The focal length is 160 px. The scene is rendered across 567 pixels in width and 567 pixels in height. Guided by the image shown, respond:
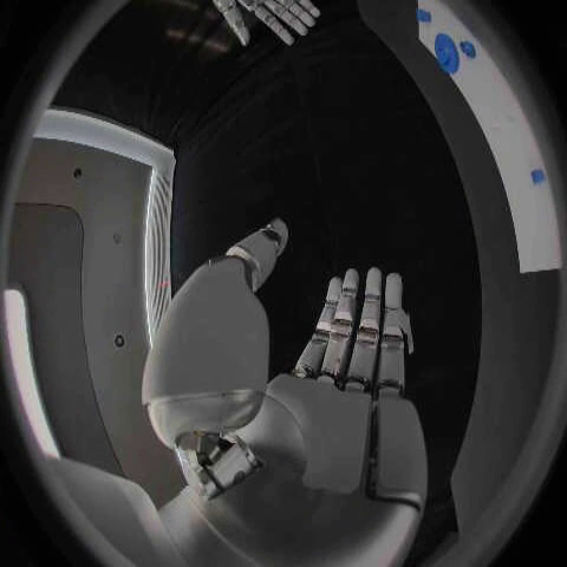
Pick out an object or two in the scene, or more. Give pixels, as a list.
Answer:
- board (501, 142)

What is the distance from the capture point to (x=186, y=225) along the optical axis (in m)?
1.008

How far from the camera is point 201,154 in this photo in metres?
0.980

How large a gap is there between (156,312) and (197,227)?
0.619m

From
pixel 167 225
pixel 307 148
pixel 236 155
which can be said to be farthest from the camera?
pixel 167 225

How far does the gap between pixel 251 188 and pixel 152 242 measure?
0.928m

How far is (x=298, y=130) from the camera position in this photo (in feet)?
2.014

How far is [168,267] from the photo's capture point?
3.514 feet

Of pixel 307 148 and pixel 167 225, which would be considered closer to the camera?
pixel 307 148

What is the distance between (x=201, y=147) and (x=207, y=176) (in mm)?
325

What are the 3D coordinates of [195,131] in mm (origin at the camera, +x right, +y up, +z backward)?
(-825, 1095, -1065)

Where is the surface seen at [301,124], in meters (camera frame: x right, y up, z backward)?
(0.070, 0.583, -0.600)

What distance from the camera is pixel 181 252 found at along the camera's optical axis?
1.023m

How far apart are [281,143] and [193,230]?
2.373 ft

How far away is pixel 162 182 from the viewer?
42.98 inches

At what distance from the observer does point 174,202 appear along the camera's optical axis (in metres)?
1.135

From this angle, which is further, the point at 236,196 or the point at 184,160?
the point at 184,160

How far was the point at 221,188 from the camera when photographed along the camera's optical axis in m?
0.838
